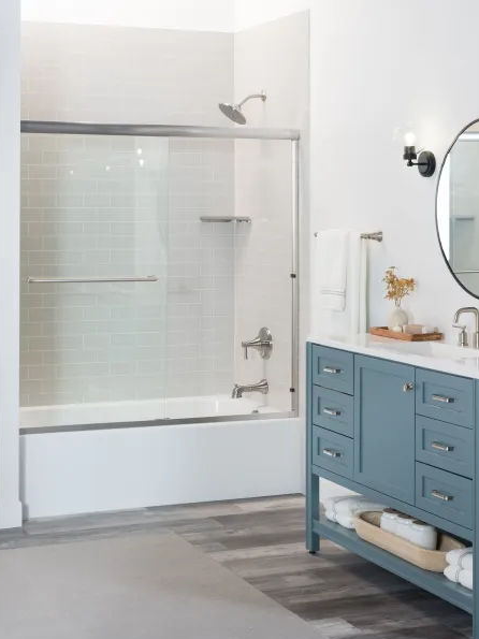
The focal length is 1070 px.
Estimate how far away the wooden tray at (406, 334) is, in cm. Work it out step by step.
Opposite edges: (369, 331), (443, 338)
Actual size ≈ 28.7 cm
Size in pixels = √((443 - 369)² + (338 - 331)²) = 74 px
Depth = focal length · actual size / size in pixels = 1070 · 28.7 / 74 = 415.0 cm
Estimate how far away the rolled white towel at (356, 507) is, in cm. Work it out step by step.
Opposite edges: (342, 526), (379, 502)
Actual size ≈ 16.8 cm
Size in pixels = √((379 - 342)² + (526 - 502)²) = 44 px
Depth = focal length · actual size / size in pixels = 1070 · 16.8 / 44 = 408.5 cm
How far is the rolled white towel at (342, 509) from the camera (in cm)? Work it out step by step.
Opposite edges: (324, 510), (365, 510)
Actual size ≈ 16.1 cm
Size in pixels = 365 - 324 = 41 px
Depth = focal length · actual size / size in pixels = 1070 · 16.1 / 41 = 420.2 cm
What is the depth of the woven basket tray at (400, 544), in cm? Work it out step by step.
Opposite edges: (356, 514), (461, 548)
Actual size ≈ 37.7 cm
Size in pixels = √((461 - 356)² + (548 - 514)²) = 110 px
Depth = focal length · actual size / size in pixels = 1070 · 37.7 / 110 = 366.7 cm
